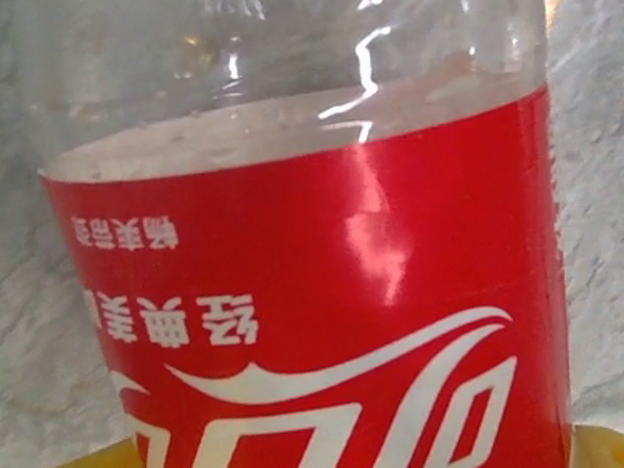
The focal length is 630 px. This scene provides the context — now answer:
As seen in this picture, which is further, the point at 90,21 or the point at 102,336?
the point at 90,21

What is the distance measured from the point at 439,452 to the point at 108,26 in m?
0.084

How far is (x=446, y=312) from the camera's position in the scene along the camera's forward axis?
6.1cm

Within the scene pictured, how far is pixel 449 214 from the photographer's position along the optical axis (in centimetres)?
6.0

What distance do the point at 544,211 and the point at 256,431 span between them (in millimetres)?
39

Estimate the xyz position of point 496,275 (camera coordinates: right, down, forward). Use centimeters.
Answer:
(1.9, 0.4, 6.3)

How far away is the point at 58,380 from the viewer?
0.124m

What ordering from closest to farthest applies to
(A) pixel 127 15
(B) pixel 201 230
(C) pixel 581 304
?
(B) pixel 201 230
(A) pixel 127 15
(C) pixel 581 304

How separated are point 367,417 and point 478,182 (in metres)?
0.025

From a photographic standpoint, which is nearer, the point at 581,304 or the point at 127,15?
the point at 127,15

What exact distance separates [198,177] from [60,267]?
71 mm

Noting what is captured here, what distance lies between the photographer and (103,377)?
124mm

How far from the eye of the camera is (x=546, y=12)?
0.361 ft

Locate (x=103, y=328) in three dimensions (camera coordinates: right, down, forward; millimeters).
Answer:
(-22, 10, 69)

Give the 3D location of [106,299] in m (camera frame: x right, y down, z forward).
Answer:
(-0.021, 0.007, 0.066)

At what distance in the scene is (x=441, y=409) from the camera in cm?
6.3

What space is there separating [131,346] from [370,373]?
0.96 inches

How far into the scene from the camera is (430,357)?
61 millimetres

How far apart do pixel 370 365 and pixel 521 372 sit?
1.9 centimetres

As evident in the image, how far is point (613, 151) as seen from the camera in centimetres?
11.9

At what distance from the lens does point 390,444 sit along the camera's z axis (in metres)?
0.062

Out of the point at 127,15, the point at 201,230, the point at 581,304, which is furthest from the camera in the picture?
the point at 581,304
